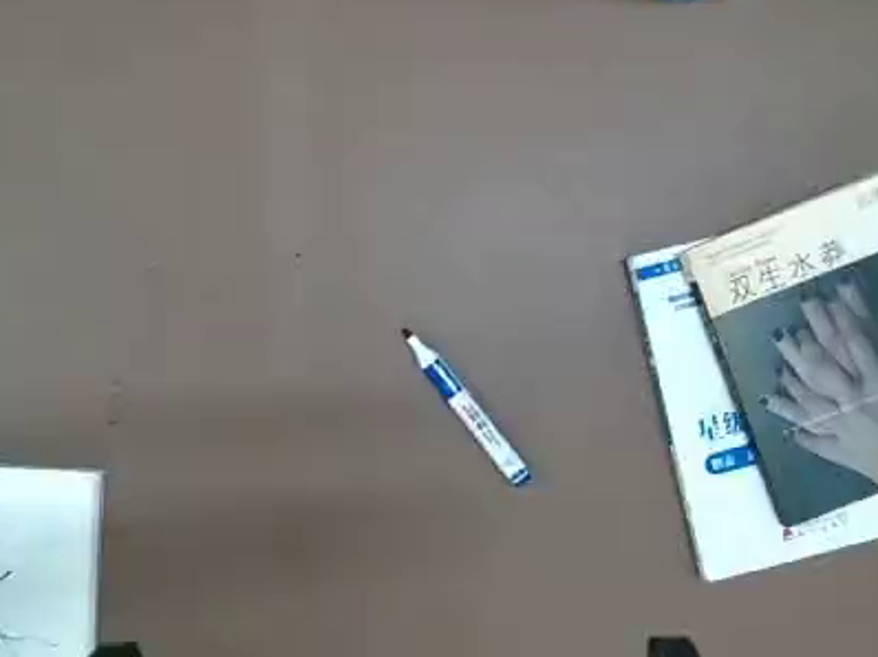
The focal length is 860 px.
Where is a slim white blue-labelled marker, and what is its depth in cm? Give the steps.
Position in the image: (444, 380)
Opposite edges: (405, 329), (525, 484)
Size in the image = sqrt((525 - 405)^2 + (484 - 329)^2) = 196 px
Physical size ≈ 13.7 cm
Depth = focal length * physical size / size in the image = 860 * 13.7 / 196 = 60.1 cm
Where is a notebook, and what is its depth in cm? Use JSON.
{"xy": [828, 296], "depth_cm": 58.4}
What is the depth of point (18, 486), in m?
0.585
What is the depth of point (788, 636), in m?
0.621
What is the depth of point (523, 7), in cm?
59.4
